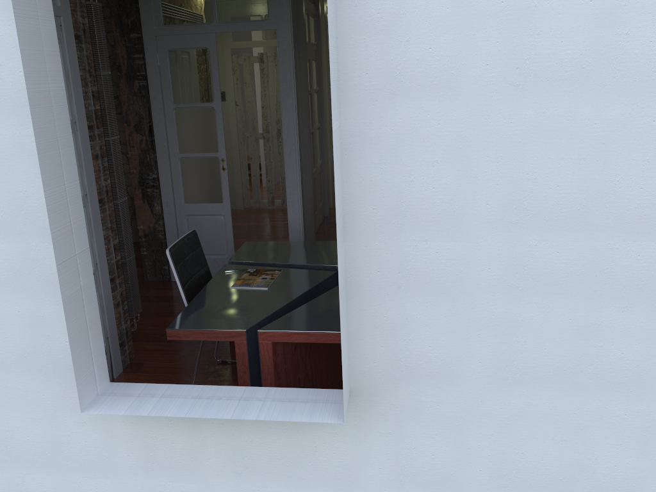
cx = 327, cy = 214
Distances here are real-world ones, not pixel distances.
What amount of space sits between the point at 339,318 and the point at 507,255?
109cm

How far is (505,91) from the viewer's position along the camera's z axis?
1.77m

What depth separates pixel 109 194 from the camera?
3.55 meters

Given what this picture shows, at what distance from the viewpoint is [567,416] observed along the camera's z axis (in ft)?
6.61

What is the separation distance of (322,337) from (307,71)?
3.83 metres

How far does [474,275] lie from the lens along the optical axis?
6.34 feet

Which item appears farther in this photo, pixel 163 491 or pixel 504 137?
pixel 163 491

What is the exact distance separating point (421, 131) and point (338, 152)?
0.28 metres

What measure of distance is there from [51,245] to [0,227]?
0.20 metres

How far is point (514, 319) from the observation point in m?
1.95

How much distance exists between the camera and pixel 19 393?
2.29 metres

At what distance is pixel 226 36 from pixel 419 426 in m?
6.40

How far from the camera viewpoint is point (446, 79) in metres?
1.79

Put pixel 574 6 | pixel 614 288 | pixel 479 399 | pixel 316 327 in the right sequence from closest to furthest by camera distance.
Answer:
pixel 574 6
pixel 614 288
pixel 479 399
pixel 316 327

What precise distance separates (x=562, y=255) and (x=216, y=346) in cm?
247

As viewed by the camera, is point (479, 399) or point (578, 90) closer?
point (578, 90)

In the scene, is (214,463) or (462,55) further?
(214,463)

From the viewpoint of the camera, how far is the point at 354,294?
200cm

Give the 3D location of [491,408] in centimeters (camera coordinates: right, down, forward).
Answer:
(59, 70, 205)

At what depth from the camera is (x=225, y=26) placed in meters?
4.64

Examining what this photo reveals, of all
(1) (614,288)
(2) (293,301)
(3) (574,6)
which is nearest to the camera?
(3) (574,6)

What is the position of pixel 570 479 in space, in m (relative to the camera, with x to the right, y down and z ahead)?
(0.89, 0.97, 2.08)

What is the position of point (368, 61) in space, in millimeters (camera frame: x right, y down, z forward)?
(129, -486, 1802)
